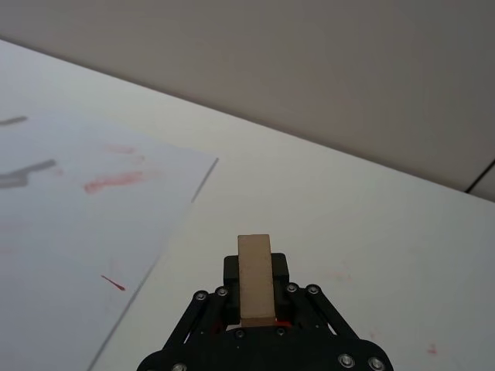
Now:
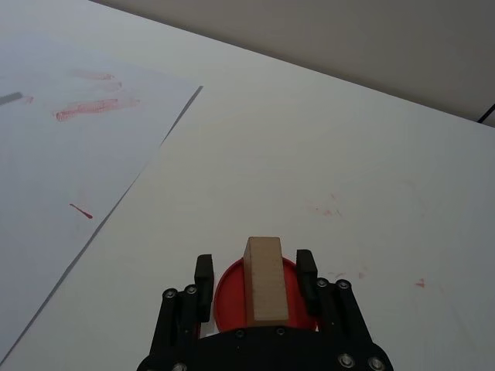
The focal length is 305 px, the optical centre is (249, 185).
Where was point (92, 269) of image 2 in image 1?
[125, 343]
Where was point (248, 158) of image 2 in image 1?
[265, 227]
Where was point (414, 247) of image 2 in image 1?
[423, 312]
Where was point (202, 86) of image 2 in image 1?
[218, 159]
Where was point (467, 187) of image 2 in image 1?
[461, 251]
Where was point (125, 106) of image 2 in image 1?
[149, 178]
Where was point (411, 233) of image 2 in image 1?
[419, 297]
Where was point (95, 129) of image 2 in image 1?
[122, 201]
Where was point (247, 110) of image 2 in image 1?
[260, 181]
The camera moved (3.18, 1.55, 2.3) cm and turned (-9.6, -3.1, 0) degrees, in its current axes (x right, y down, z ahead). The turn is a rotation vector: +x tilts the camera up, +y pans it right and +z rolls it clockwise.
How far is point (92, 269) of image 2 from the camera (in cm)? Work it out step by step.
Same point in image 1: (125, 343)
Lens distortion: small
With the camera's turn undone = (125, 343) rotated by (9.6, 3.1, 0) degrees = (151, 281)
Disparity in x = 151 - 92 = 59 px
Pixels from centre = 151 - 249 = -98 px
Depth = (focal length × move right - pixels from centre × move ahead) / disparity = (305 × 3.18 - (-98) × 2.3) / 59 = (969.9 - (-225.4)) / 59 = 1195.3 / 59 = 20.3 cm
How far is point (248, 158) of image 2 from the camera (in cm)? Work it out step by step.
Same point in image 1: (265, 227)
Lens distortion: small
With the camera's turn undone = (265, 227) rotated by (9.6, 3.1, 0) degrees = (281, 176)
Disparity in x = 281 - 248 = 33 px
Pixels from centre = 281 - 249 = 32 px
Depth = (focal length × move right - pixels from centre × move ahead) / disparity = (305 × 3.18 - 32 × 2.3) / 33 = (969.9 - 73.6) / 33 = 896.3 / 33 = 27.2 cm
